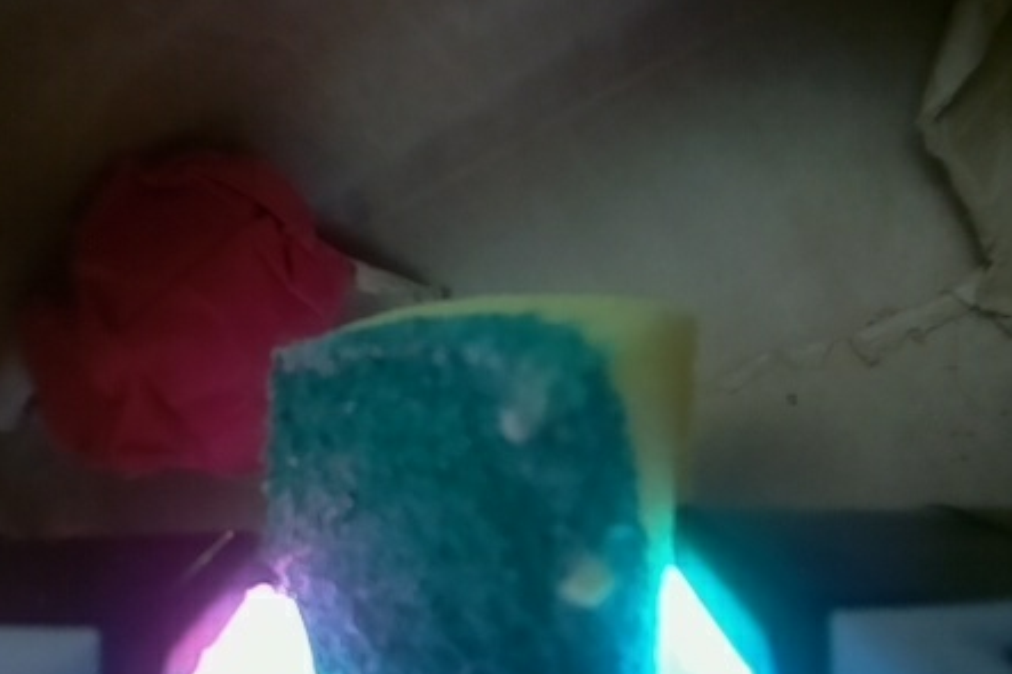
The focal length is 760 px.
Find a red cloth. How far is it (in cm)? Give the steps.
Location: (202, 270)
Opposite edges: (103, 465), (262, 162)
Size in pixels = sqrt((262 - 103)^2 + (465 - 162)^2) = 342 px
Physical size: about 5.8 cm
Depth = focal length * physical size / size in pixels = 760 * 5.8 / 342 = 12.9 cm
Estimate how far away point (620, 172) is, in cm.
14.9
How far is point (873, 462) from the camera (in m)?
0.138
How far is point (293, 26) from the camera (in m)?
0.118
